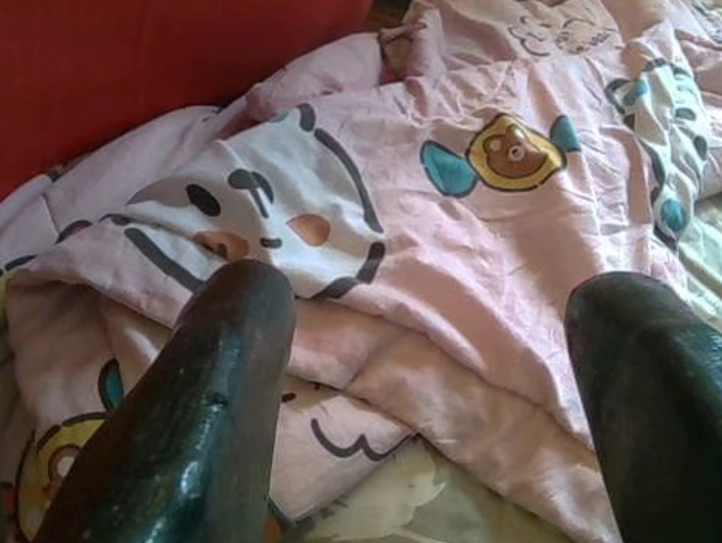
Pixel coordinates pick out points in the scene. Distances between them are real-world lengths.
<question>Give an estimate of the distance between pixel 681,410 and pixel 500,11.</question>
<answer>78.2cm</answer>
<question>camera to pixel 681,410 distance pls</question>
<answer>6.6cm</answer>
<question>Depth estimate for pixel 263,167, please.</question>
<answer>40.3cm</answer>
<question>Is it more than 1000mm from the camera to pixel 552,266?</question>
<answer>no</answer>
